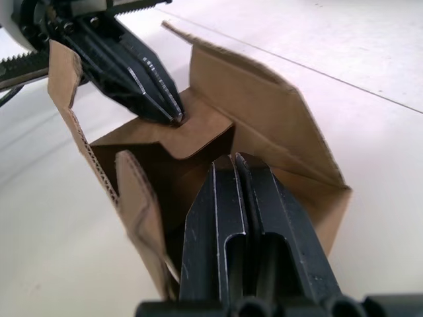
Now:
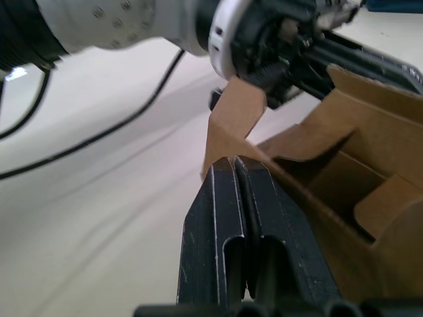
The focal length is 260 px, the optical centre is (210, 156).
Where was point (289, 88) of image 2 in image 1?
moved
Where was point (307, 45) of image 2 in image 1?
moved
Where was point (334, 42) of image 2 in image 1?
moved
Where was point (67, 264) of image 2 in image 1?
out of view
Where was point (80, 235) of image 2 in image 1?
out of view
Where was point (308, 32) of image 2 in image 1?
moved
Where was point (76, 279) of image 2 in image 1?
out of view
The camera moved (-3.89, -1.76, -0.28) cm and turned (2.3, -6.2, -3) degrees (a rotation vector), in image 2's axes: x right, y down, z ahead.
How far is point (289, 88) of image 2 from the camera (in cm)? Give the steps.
Same point in image 1: it moved, so can't triangulate
Depth ≈ 16.3 cm
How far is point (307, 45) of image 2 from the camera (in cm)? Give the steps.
Same point in image 1: it moved, so can't triangulate
Depth ≈ 13.6 cm
